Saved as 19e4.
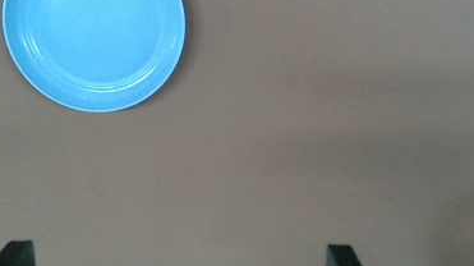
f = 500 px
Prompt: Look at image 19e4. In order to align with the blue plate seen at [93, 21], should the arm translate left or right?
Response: The blue plate seen at [93, 21]? left.

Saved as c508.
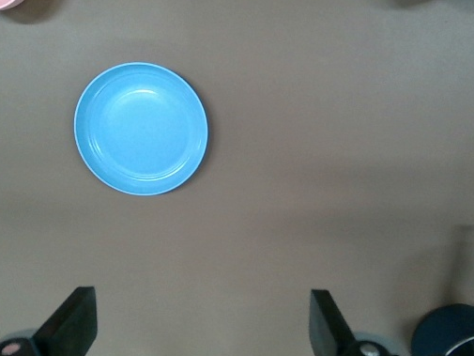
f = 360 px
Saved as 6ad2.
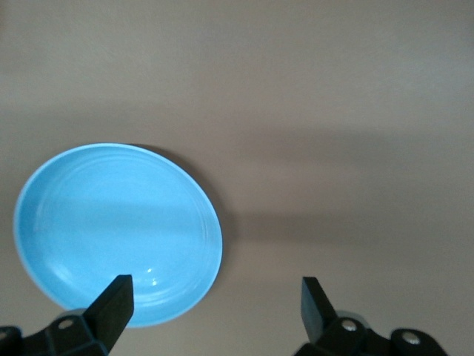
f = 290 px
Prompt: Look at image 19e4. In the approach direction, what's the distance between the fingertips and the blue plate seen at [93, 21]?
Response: 39.9 centimetres.

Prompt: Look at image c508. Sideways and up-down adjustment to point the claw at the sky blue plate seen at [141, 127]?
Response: That's 12.1 centimetres to the left and 7.3 centimetres up.

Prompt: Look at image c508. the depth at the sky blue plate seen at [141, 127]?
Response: Approximately 55.2 centimetres.

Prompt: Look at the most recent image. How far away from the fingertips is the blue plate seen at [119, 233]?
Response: The fingertips are 17.1 centimetres from the blue plate seen at [119, 233].

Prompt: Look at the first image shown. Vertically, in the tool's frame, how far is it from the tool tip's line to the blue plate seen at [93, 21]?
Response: Shift 7.6 centimetres up to line up.

